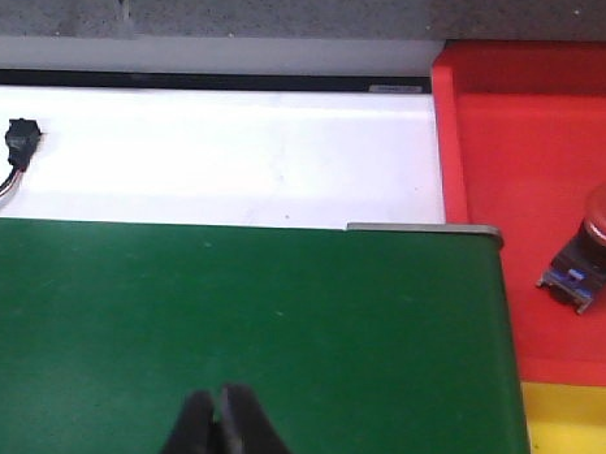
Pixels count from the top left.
Which lies at a shorter distance from the camera: the yellow tray seen at (579,426) or the small black connector seen at (22,137)? Tell me briefly.
Pretty sure it's the yellow tray.
how big is the small black connector seen at (22,137) lengthwise
No need to be exact. Tell me briefly.
Approximately 38 millimetres.
Checking: how far is the red tray seen at (533,116) from my camera right now? No need to be exact. Tell me briefly.
Roughly 448 millimetres from the viewpoint.
